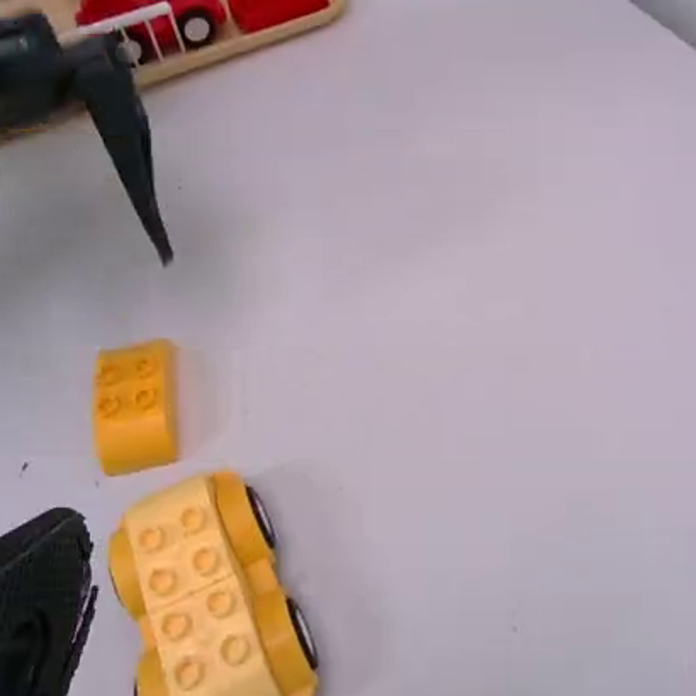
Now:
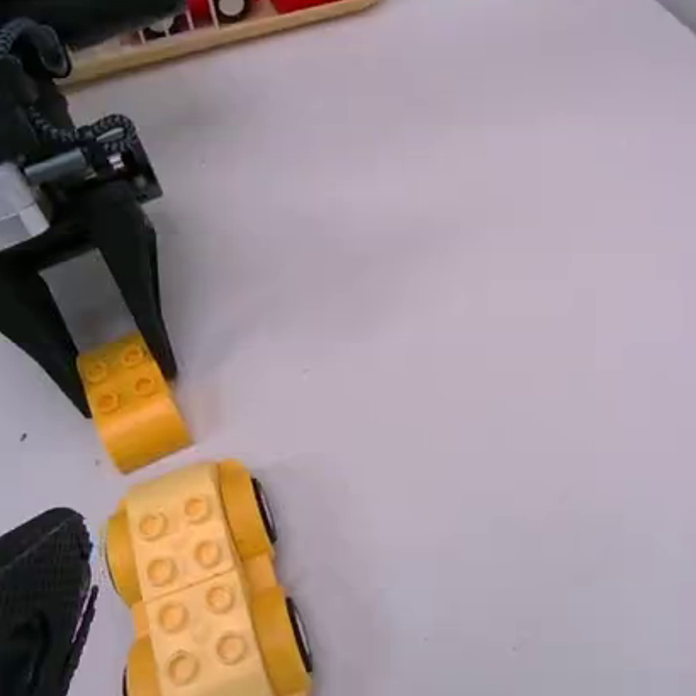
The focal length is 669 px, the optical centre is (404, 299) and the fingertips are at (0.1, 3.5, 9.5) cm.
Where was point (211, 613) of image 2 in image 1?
[213, 618]
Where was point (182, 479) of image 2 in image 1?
[178, 492]
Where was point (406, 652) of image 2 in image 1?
[408, 644]
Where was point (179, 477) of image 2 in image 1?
[175, 491]
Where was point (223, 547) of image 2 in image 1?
[221, 554]
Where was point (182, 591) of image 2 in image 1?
[184, 600]
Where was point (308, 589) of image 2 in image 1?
[308, 591]
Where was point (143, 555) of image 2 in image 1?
[144, 568]
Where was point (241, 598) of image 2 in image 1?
[242, 602]
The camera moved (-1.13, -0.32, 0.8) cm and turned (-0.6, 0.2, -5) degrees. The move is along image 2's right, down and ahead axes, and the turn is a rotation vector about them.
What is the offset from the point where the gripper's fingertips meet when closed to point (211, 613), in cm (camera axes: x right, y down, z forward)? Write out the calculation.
Same point in image 1: (213, 618)
Lens distortion: small
With the camera's turn undone = (213, 618) rotated by (0.6, -0.2, 5) degrees = (185, 592)
Shift in x = 185 - 211 = -26 px
Pixels from centre = 185 - 404 = -219 px
Depth = (focal length * move right - pixels from centre * move ahead) / shift = (669 * (-1.13) - (-219) * 0.8) / (-26) = (-755.97 - (-175.2)) / (-26) = -580.77 / (-26) = 22.3 cm
Right of the camera = (x - centre x) * depth / focal length = (211 - 404) * 22.3 / 669 = -6.4 cm
Down from the camera = (y - centre y) * depth / focal length = (613 - 299) * 22.3 / 669 = 10.5 cm
From the fingertips = (right, down, depth) - fingertips = (-6.4, 10.5, 22.3) - (0.1, 3.5, 9.5) = (-6.5, 7.0, 12.8) cm
Between the fingers? no
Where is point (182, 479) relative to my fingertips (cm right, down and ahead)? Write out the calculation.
Same point in image 1: (178, 492)
Lens distortion: small
With the camera's turn undone = (178, 492) rotated by (0.6, -0.2, 5) degrees = (160, 464)
Shift in x = 160 - 182 = -22 px
Pixels from centre = 160 - 404 = -244 px
Depth = (focal length * move right - pixels from centre * move ahead) / shift = (669 * (-1.13) - (-244) * 0.8) / (-22) = (-755.97 - (-195.2)) / (-22) = -560.77 / (-22) = 25.5 cm
Right of the camera = (x - centre x) * depth / focal length = (182 - 404) * 25.5 / 669 = -8.5 cm
Down from the camera = (y - centre y) * depth / focal length = (479 - 299) * 25.5 / 669 = 6.9 cm
From the fingertips = (right, down, depth) - fingertips = (-8.5, 6.9, 25.5) - (0.1, 3.5, 9.5) = (-8.6, 3.4, 16.0) cm
Between the fingers? no
